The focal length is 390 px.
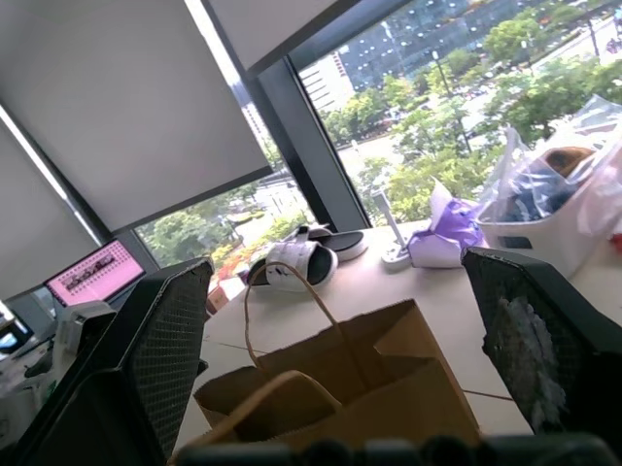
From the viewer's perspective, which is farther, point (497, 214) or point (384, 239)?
point (384, 239)

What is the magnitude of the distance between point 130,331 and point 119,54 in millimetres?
1344

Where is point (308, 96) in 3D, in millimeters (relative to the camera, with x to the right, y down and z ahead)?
(8, -443, 1241)

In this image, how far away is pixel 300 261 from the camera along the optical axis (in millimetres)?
745

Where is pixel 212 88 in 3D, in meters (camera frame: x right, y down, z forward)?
(-0.271, -0.417, 1.102)

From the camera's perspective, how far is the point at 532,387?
72mm

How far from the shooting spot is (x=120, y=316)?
2.79 inches

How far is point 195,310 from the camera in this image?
9.2cm

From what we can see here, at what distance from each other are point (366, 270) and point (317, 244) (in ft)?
0.403

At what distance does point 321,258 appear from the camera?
748 mm

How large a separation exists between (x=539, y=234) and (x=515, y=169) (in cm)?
9.3

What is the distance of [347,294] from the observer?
645 millimetres

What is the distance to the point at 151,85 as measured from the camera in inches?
46.22

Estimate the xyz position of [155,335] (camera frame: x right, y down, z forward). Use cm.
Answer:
(-2.7, 1.9, 7.0)

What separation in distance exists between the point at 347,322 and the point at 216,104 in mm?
980

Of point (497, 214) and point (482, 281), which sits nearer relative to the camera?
point (482, 281)

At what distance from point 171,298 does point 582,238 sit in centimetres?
50.8

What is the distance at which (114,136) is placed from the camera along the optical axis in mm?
1332

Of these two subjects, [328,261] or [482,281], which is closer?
[482,281]

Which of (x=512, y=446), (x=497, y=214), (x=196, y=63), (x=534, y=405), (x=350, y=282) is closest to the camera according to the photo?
(x=512, y=446)

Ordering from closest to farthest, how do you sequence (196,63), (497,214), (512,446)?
(512,446)
(497,214)
(196,63)

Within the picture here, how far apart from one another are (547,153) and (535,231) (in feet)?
0.380

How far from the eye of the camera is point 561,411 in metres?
0.065
